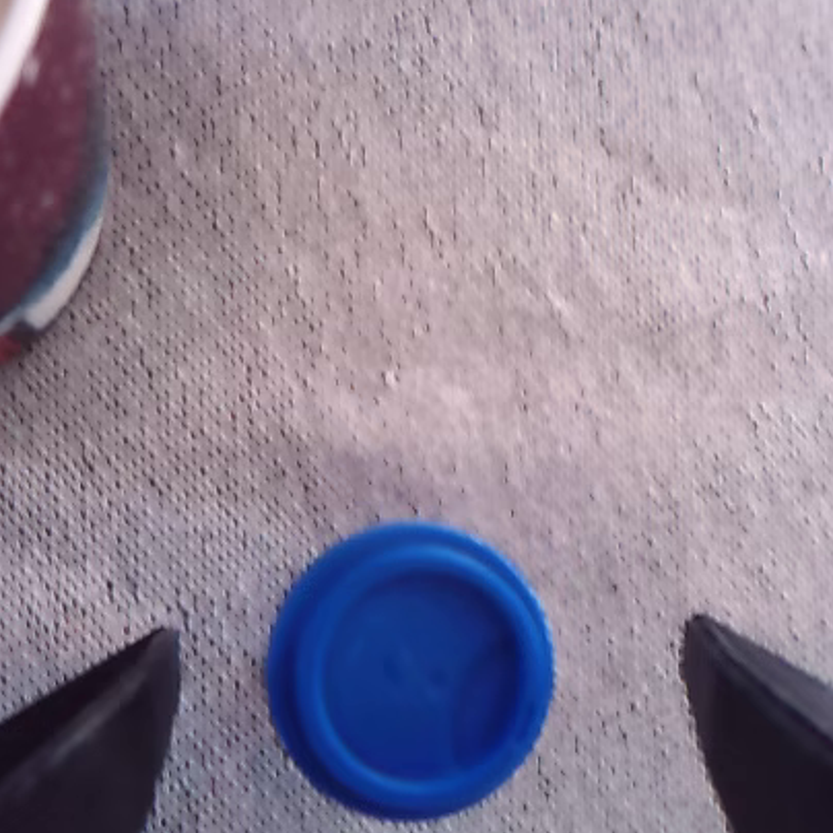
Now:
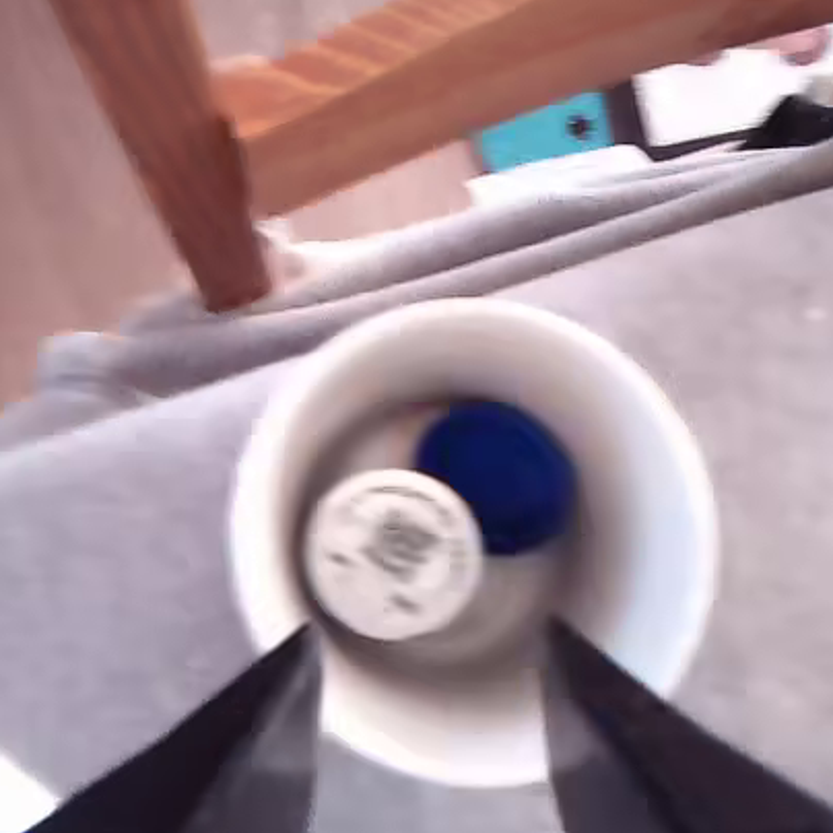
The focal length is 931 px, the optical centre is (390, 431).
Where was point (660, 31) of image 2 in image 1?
out of view
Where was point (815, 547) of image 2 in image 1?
[494, 165]
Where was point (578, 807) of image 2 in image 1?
on the gripper
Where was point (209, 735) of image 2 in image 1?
on the gripper
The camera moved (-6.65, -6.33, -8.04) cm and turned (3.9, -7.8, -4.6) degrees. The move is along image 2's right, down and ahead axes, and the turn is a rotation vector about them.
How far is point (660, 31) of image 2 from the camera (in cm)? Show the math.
In image 1: out of view, so can't triangulate
Depth by eye ~ 29.5 cm
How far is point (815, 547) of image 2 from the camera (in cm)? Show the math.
In image 1: (494, 165)
Lens distortion: small
Corrected for the turn = (494, 165) rotated by (-3.9, 7.8, 4.6) degrees = (641, 241)
Disparity in y = 241 - 547 = -306 px
Pixels from centre = 241 - 431 = -190 px
Depth = (focal length * move down - pixels from centre * move ahead) / disparity = (931 * (-6.33) - (-190) * (-8.04)) / (-306) = (-5893.23 - 1527.6) / (-306) = -7420.83 / (-306) = 24.3 cm
